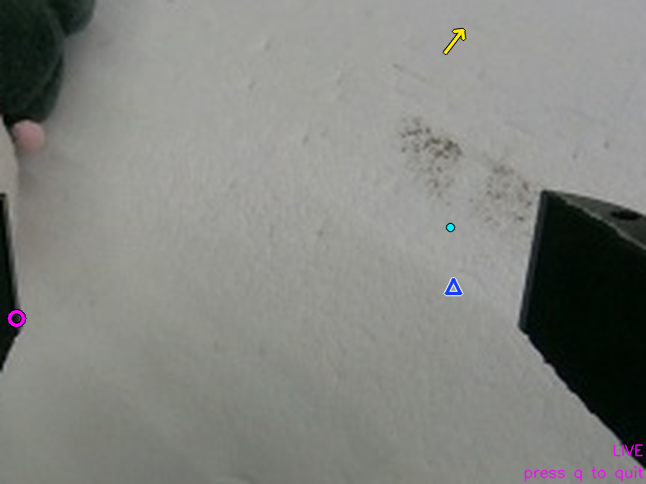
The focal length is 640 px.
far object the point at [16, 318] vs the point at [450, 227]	point at [450, 227]
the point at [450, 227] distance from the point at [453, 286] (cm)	2
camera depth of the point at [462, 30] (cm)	23
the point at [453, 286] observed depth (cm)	17
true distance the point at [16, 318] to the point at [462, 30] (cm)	18
